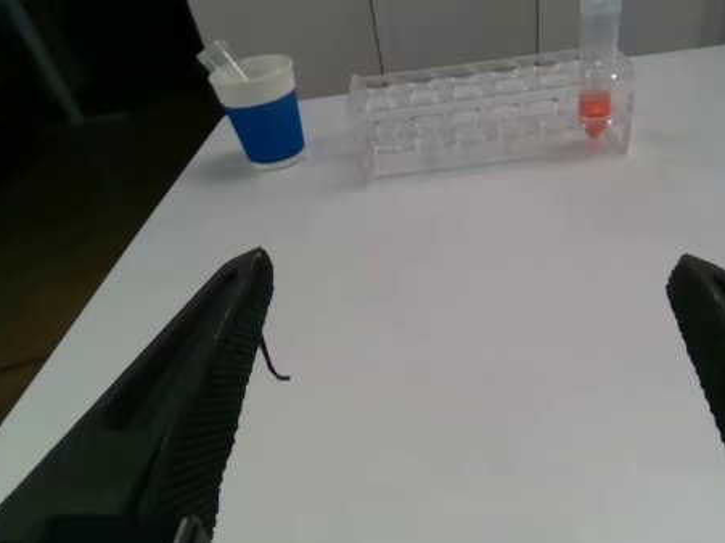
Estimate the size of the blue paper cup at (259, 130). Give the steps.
Physical span: about 10.9 cm
Edges: (248, 59), (266, 170)
Apparent span = sqrt((266 - 248)^2 + (170 - 59)^2) = 112 px
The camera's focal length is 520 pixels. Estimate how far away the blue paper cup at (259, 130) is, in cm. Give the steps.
Distance from the camera = focal length * physical span / apparent span = 520 * 10.9 / 112 = 50.6 cm
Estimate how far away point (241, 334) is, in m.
0.10
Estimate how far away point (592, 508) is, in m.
0.22
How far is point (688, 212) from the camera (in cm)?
37.9
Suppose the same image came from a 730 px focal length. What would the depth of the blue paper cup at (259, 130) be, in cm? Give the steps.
Distance from the camera = focal length * physical span / apparent span = 730 * 10.9 / 112 = 71.0 cm
